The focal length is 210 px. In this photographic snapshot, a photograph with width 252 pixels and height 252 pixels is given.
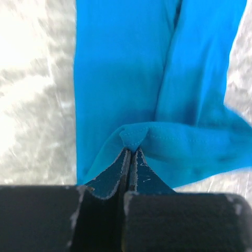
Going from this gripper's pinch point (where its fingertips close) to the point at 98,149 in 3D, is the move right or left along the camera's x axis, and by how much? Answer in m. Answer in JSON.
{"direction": "left", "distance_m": 0.036}

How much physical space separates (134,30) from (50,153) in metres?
0.16

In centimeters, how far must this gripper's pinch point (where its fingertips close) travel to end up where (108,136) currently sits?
9.3

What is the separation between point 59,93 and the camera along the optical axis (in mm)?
214

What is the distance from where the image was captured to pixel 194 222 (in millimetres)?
30

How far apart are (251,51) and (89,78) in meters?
0.24

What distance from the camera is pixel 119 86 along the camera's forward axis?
8.97 inches

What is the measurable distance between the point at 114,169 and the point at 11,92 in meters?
0.15

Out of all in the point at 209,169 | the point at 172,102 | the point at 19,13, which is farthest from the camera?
the point at 172,102

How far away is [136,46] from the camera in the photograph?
0.22 m

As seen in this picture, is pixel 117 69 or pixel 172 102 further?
pixel 172 102

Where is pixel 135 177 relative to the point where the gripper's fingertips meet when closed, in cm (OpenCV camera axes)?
(-0.1, 0.4, -6.0)

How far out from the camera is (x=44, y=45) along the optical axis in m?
0.20

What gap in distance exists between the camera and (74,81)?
214 millimetres

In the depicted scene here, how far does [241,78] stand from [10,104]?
301 millimetres

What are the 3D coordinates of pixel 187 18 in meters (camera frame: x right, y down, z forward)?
(0.070, -0.122, 0.227)

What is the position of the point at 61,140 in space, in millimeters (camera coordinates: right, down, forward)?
(-70, 16, 227)

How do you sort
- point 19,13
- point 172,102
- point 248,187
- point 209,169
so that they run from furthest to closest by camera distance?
point 248,187 → point 172,102 → point 209,169 → point 19,13

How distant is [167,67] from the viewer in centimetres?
23.8

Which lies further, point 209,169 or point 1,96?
point 209,169

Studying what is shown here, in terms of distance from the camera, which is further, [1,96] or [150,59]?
[150,59]

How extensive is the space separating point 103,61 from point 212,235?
0.21 m

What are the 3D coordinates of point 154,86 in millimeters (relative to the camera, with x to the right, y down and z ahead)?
(34, -46, 242)

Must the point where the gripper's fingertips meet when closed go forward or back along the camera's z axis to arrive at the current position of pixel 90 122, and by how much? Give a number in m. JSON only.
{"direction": "forward", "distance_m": 0.080}

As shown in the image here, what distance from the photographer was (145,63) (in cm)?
23.0

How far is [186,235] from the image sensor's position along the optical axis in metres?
0.03
